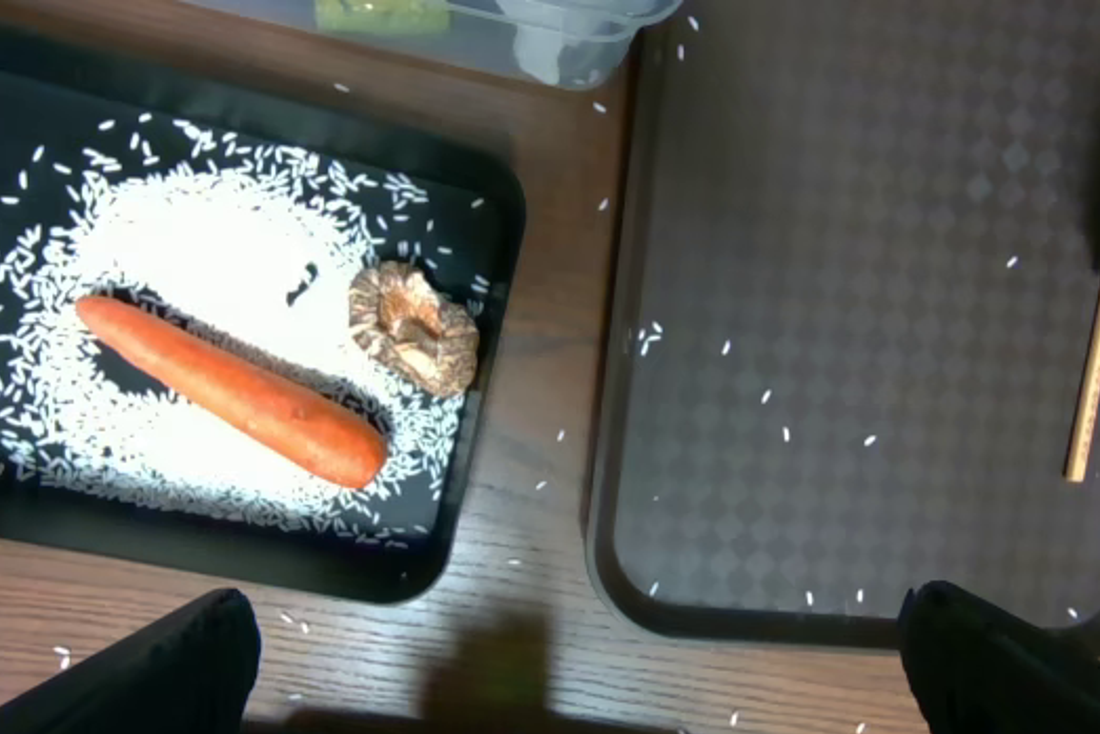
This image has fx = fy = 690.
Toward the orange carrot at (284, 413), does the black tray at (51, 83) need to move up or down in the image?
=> down
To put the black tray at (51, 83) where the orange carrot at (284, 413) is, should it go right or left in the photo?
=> right
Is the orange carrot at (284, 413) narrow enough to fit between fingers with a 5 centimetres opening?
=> Yes.
